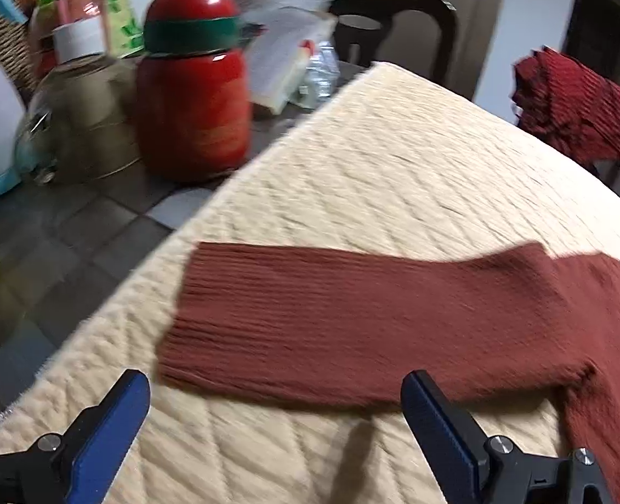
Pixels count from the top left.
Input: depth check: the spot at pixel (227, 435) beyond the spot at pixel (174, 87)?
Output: nope
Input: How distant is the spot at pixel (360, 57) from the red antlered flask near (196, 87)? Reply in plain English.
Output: Roughly 56.1 centimeters in a straight line.
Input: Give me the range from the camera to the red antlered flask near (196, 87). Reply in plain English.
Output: It's 16.6 centimeters away.
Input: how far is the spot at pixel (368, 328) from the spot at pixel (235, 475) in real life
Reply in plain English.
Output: Roughly 8.1 centimeters.
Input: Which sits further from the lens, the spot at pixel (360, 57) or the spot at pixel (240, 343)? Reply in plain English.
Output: It would be the spot at pixel (360, 57).
